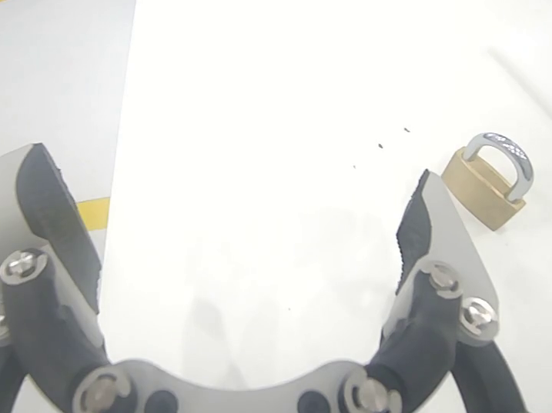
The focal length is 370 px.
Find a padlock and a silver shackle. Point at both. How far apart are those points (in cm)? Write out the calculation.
Padlock: pixel (471, 178), depth ≈ 21.0 cm
Silver shackle: pixel (523, 166), depth ≈ 17.5 cm
Gap across the image ≈ 0.9 cm
Depth gap = 21.0 − 17.5 = 3.5 cm
Straight-line distance = √(gap across the image² + depth gap²) = √(0.9² + 3.5²) = 3.6 cm
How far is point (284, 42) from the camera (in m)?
0.335
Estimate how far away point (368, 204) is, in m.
0.240
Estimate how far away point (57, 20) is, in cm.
176.3
